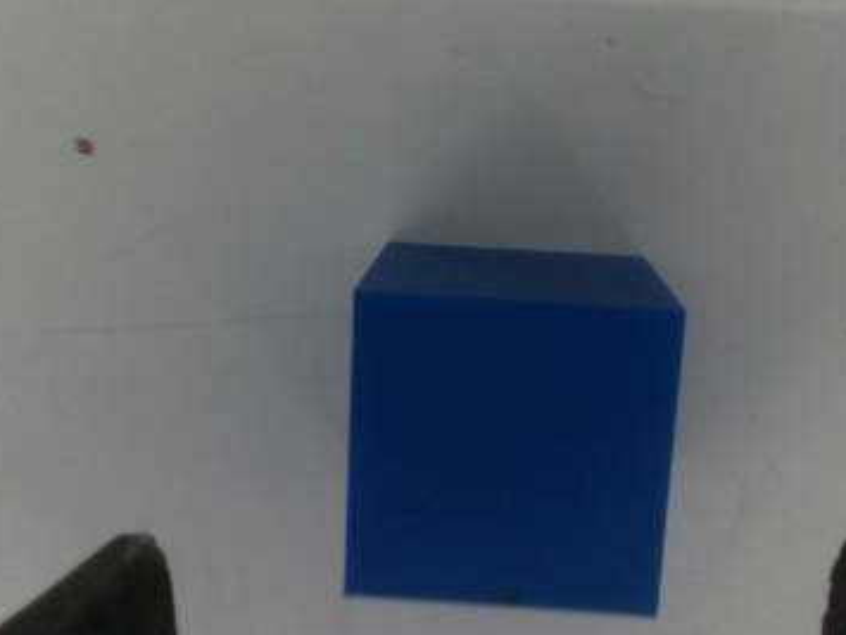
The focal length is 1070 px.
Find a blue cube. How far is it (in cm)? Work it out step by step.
Pixel: (516, 365)
Endpoints: (353, 416), (671, 438)
Apparent size = √((671 - 353)² + (438 - 416)²) = 319 px
Real size ≈ 4.8 cm
Depth = focal length × real size / apparent size = 1070 × 4.8 / 319 = 16.1 cm
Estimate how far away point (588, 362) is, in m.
0.158
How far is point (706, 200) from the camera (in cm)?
20.1
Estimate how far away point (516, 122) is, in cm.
19.8
